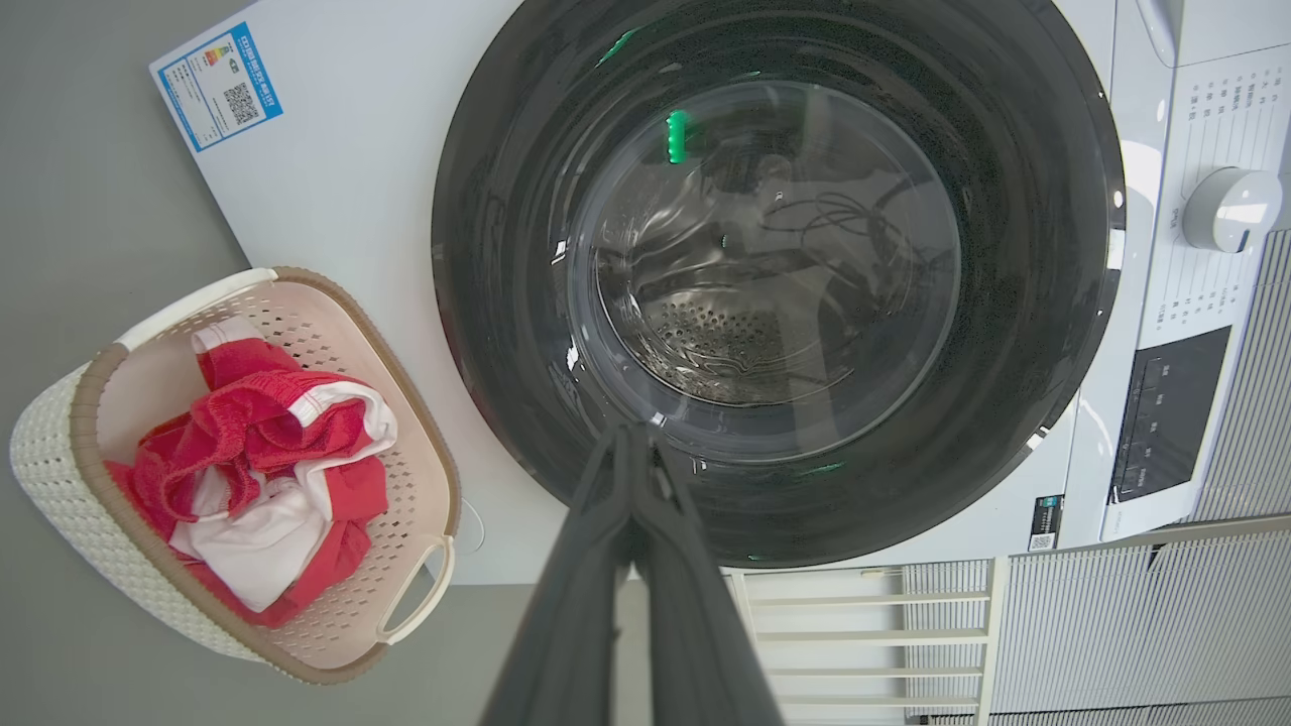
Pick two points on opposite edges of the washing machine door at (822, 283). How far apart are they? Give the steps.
Real size ≈ 42.6 cm
Opposite edges: (435, 283), (1113, 283)
Apparent size = 1113 − 435 = 678 px
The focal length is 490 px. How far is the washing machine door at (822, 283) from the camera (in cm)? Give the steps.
Depth = focal length × real size ÷ apparent size = 490 × 42.6 ÷ 678 = 30.8 cm
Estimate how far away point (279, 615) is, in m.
0.363
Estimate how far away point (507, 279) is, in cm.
35.2
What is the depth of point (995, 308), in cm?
30.9
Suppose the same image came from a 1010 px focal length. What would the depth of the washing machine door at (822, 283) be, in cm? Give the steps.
Depth = focal length × real size ÷ apparent size = 1010 × 42.6 ÷ 678 = 63.5 cm
